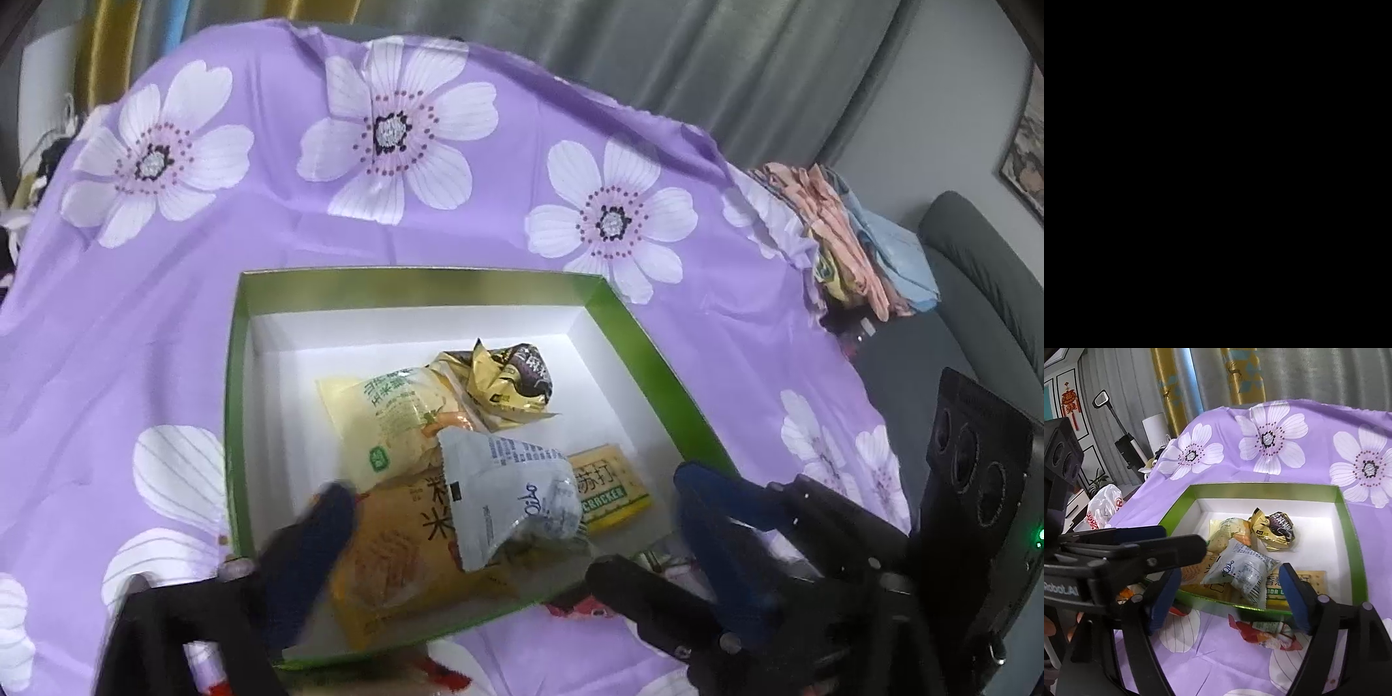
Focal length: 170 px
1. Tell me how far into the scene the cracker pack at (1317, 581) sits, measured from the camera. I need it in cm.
16.4
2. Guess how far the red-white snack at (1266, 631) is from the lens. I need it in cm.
11.7
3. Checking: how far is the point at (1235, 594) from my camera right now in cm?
18.5
